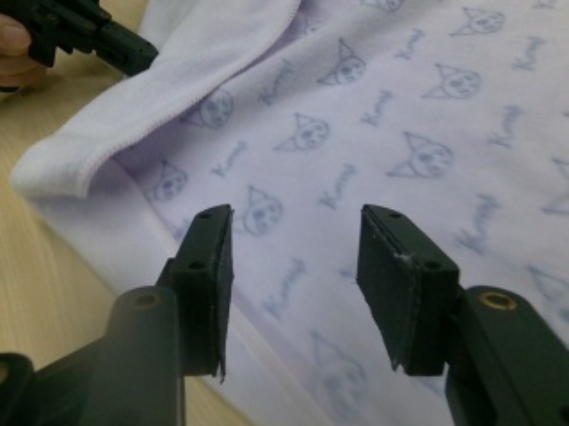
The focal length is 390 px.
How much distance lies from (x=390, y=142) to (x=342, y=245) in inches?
2.40

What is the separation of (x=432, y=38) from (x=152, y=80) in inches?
6.93

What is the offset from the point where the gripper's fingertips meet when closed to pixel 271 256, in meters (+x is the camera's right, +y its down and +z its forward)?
(-0.009, 0.014, 0.064)

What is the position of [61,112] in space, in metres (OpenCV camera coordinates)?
(-0.183, -0.082, 0.305)

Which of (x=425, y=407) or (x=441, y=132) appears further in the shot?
(x=441, y=132)

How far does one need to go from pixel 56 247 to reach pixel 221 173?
0.107 meters

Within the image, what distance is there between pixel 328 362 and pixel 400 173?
0.093 meters

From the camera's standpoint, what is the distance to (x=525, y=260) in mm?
149

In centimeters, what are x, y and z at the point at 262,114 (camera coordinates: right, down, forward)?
(-1.3, -5.9, 22.9)

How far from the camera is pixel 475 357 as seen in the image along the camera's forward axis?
0.064 metres

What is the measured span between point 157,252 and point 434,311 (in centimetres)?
14.6

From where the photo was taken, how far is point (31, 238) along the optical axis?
22.7 centimetres

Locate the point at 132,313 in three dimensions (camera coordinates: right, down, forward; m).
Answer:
(-0.027, 0.018, 0.067)

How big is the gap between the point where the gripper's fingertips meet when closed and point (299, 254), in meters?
0.063

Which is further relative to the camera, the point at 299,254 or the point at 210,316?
the point at 299,254

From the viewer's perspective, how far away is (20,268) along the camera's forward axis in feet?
0.703

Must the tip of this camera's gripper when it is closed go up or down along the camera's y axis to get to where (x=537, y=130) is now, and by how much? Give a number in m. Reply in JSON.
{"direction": "up", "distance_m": 0.043}

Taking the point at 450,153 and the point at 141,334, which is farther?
the point at 450,153

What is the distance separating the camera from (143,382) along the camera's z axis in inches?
2.04

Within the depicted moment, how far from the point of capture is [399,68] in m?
0.226

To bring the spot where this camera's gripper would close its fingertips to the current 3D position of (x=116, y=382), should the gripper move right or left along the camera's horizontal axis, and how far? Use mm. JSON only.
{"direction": "left", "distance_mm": 26}

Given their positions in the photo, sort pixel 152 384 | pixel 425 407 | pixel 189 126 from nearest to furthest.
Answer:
pixel 152 384, pixel 425 407, pixel 189 126

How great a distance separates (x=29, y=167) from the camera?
204 millimetres

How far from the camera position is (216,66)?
0.251 metres

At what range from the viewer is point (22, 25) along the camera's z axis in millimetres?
266

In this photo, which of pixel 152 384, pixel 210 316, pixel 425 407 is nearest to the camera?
pixel 152 384

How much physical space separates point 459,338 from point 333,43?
215 millimetres
